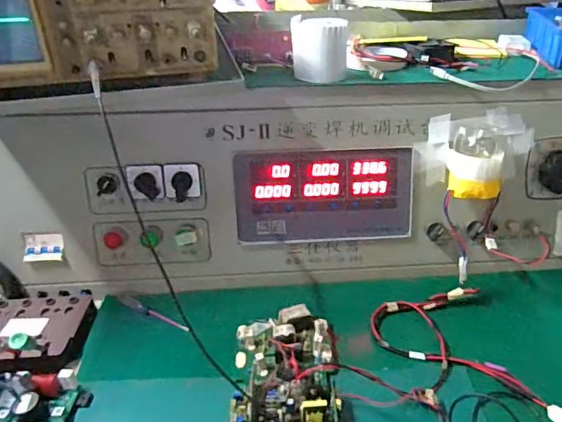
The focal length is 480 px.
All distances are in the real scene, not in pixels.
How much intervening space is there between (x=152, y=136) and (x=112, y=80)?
0.362 ft

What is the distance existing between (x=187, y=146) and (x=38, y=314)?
0.315 meters

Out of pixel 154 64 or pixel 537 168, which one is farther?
pixel 537 168

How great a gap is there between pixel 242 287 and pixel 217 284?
0.038m

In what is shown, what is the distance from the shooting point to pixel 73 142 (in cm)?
66.6

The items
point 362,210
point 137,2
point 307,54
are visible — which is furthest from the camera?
point 362,210

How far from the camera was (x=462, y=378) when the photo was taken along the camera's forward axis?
22.81 inches

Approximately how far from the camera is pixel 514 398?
21.33 inches

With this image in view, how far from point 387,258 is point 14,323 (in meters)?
0.523

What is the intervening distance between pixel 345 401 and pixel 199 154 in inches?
14.66

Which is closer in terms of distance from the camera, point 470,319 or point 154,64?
point 154,64

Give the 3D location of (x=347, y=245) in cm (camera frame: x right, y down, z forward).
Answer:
(10.1, 5.2, 72.6)

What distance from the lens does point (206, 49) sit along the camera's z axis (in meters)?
0.586

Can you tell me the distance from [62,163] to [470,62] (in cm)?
59.7

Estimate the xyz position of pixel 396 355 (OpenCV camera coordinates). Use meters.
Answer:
(0.150, 0.187, 0.624)

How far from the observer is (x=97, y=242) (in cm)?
72.7

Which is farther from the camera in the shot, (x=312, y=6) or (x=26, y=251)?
(x=312, y=6)

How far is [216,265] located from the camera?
743 millimetres

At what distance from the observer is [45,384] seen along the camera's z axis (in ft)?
1.972

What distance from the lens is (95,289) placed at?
29.92 inches

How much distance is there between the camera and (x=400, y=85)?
65.3cm

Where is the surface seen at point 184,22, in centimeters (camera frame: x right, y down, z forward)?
(-11.0, -21.7, 55.8)

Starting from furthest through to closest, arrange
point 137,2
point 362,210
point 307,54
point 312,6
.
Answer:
1. point 312,6
2. point 362,210
3. point 307,54
4. point 137,2
